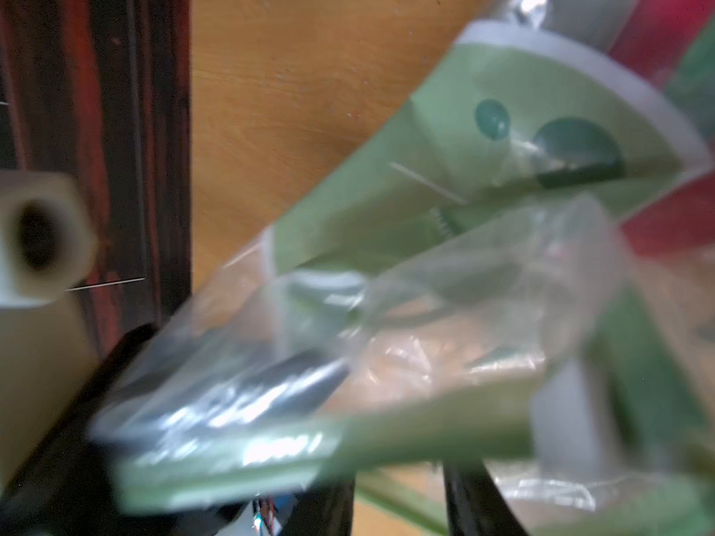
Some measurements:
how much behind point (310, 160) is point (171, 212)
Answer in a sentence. Along the optical axis, point (171, 212) is offset behind point (310, 160) by 26.8 cm.
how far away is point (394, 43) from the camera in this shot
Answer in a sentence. From where the picture was taken, point (394, 43) is about 20.0 cm away.
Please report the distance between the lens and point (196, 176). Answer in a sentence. Measured from the camera, point (196, 176) is 45.4 cm away.
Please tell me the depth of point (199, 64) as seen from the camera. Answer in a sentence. From the look of it, point (199, 64) is 39.9 cm from the camera.
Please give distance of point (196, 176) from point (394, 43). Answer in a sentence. The distance separating point (196, 176) and point (394, 43) is roughly 35.7 cm.
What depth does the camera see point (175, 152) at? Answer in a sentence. The z-distance from the camera to point (175, 152) is 51.5 cm.
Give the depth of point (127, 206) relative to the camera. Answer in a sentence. Along the camera's viewing axis, point (127, 206) is 50.1 cm out.
